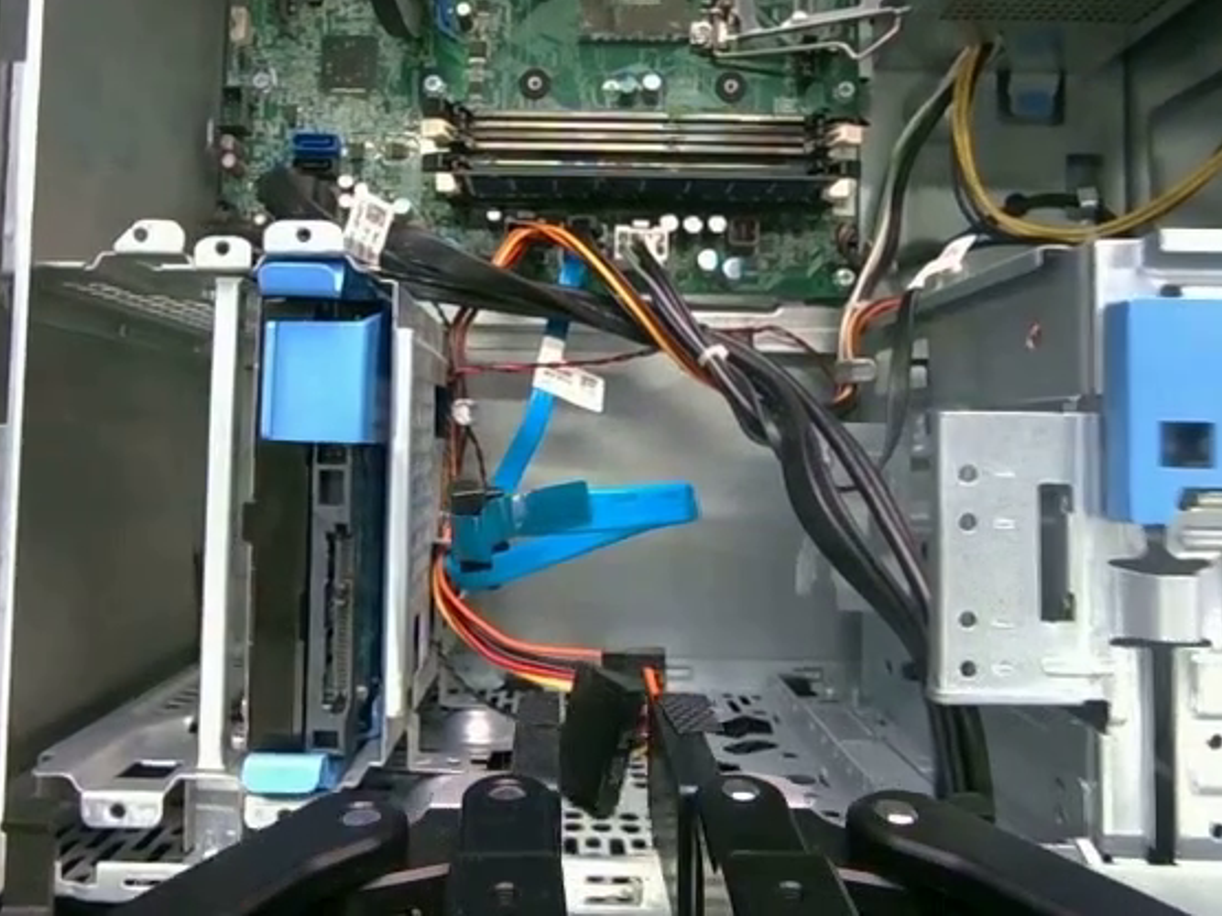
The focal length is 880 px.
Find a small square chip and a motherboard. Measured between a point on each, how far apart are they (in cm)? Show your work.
Small square chip: at (348, 56), depth ≈ 33.5 cm
Motherboard: at (472, 36), depth ≈ 33.6 cm
Difference across the image ≈ 4.8 cm
Depth difference = 33.6 - 33.5 = 0.1 cm
Straight-line distance = sqrt(difference across the image^2 + depth difference^2) = sqrt(4.8^2 + 0.1^2) = 4.8 cm
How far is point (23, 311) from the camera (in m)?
0.18
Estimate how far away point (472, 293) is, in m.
0.27
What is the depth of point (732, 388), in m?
0.27
